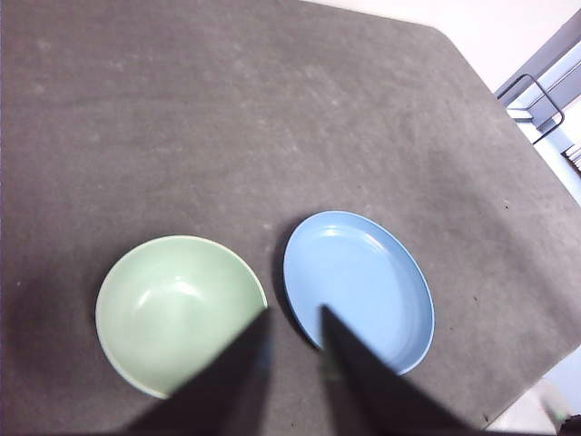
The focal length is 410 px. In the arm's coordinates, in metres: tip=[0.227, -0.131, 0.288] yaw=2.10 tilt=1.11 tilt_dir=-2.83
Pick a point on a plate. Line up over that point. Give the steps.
Plate: pixel (358, 289)
Where the gripper would land: below the picture
Gap right in the picture ≈ 0.193 m
Gap up in the picture ≈ 0.199 m
Picture right, in the arm's axes = (cos(yaw), sin(yaw)) = (cos(2.10), sin(2.10)) = (-0.505, 0.863)
Picture up, in the arm's axes = (-sin(yaw), cos(yaw)) = (-0.863, -0.505)
Move = gap right × picture right + gap up × picture up = 0.193 × (-0.505, 0.863) + 0.199 × (-0.863, -0.505) = (-0.269, 0.066) m
Target = tip + move = (0.227, -0.131) + (-0.269, 0.066) = (-0.042, -0.065) m
Distance to move = √((-0.269)² + 0.066²) = 0.277 m
Lined up before moving (within 0.02 m)? 0.277 ≥ 0.02, so no
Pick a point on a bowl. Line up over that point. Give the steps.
Bowl: pixel (179, 310)
Where the gripper would land: below the picture
Gap right in the picture ≈ -0.007 m
Gap up in the picture ≈ 0.127 m
Picture right, in the arm's axes = (cos(yaw), sin(yaw)) = (cos(2.10), sin(2.10)) = (-0.505, 0.863)
Picture up, in the arm's axes = (-sin(yaw), cos(yaw)) = (-0.863, -0.505)
Move = gap right × picture right + gap up × picture up = -0.007 × (-0.505, 0.863) + 0.127 × (-0.863, -0.505) = (-0.106, -0.070) m
Target = tip + move = (0.227, -0.131) + (-0.106, -0.070) = (0.121, -0.201) m
Distance to move = √((-0.106)² + (-0.070)²) = 0.127 m
Lined up before moving (within 0.02 m)? 0.127 ≥ 0.02, so no
